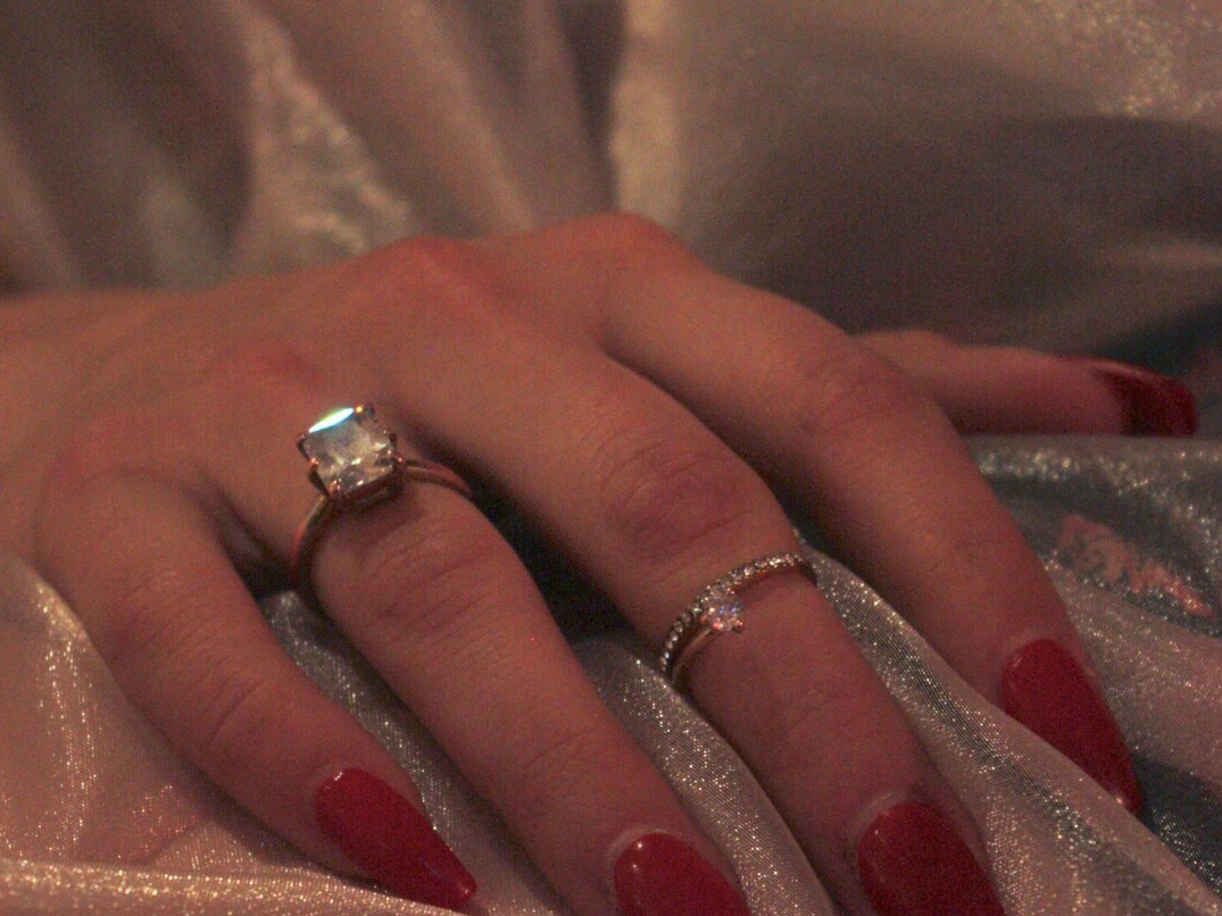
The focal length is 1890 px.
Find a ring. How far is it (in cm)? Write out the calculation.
Location: (351, 480)
Edge pixels: (290, 575), (392, 432)
Size in the image = sqrt((392 - 290)**2 + (575 - 432)**2) = 176 px
Real size ~ 1.7 cm
Distance = focal length * real size / size in the image = 1890 * 1.7 / 176 = 18.3 cm
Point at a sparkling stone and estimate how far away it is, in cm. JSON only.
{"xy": [349, 450], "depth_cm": 18.4}
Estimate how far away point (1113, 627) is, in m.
0.182
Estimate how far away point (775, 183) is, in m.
0.237
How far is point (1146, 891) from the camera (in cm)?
16.3
